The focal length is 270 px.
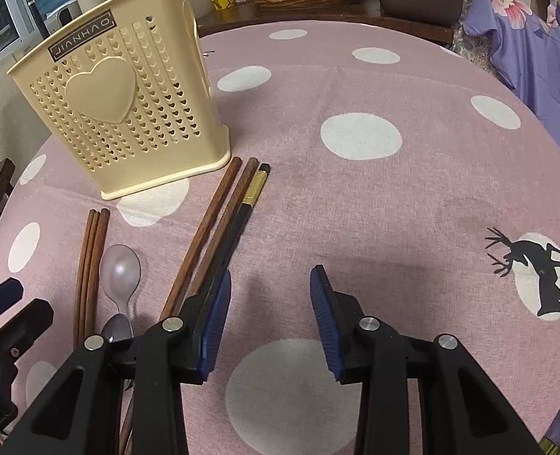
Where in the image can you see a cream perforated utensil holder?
(125,115)

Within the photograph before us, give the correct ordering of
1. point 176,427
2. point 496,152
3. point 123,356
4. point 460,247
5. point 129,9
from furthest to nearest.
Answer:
point 496,152
point 460,247
point 129,9
point 123,356
point 176,427

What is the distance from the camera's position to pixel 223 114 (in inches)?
10.31

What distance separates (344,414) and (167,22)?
9.03 inches

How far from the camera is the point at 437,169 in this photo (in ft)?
0.597

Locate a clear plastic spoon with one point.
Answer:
[122,268]

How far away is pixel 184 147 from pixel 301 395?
0.185m

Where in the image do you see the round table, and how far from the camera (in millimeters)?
[401,193], 175 millimeters

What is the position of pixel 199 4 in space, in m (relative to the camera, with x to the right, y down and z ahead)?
(-0.279, -0.781, 0.676)

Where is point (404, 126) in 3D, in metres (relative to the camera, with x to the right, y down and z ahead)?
(0.113, -0.088, 0.213)

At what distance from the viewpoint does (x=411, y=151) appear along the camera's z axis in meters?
0.196

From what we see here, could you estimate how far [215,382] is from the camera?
0.408 feet

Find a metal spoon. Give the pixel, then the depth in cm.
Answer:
[116, 327], 12.4 cm

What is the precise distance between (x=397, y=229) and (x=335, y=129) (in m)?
0.109

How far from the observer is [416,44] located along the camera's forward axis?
330mm

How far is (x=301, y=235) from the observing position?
169 mm

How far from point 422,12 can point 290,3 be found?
330 mm

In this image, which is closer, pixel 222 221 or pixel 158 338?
pixel 158 338

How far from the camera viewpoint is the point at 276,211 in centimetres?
18.2

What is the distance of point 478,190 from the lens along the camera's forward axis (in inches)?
6.48

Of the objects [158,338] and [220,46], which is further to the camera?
[220,46]
